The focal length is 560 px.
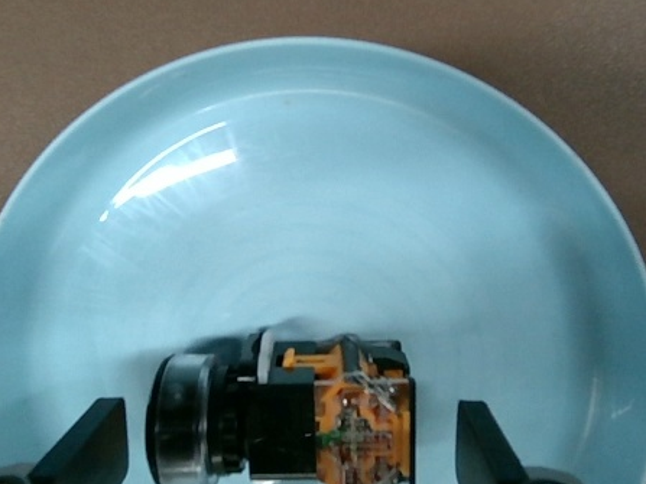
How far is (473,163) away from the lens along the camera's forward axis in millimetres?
142

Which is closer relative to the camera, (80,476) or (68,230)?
(80,476)

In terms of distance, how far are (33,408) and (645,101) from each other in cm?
19.2

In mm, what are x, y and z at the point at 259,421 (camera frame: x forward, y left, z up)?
(139, 16, -44)

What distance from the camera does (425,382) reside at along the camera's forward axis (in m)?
0.160

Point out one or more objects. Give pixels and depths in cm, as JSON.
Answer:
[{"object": "orange switch", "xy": [286, 424], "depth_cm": 13.9}, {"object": "pale blue plate", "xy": [294, 142], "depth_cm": 14.6}]

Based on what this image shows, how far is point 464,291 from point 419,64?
0.202 ft

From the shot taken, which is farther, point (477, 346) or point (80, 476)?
point (477, 346)

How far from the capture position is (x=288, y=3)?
0.488ft

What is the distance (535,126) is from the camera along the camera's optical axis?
0.132m

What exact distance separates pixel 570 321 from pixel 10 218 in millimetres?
151

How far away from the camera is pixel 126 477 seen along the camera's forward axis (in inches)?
6.70

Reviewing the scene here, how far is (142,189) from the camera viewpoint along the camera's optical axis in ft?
0.501

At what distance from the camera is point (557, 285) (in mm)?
150

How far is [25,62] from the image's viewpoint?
0.155 meters

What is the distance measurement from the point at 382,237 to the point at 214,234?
0.046m

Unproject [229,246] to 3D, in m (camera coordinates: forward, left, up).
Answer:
(0.155, 0.026, -0.001)

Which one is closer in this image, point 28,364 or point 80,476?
point 80,476
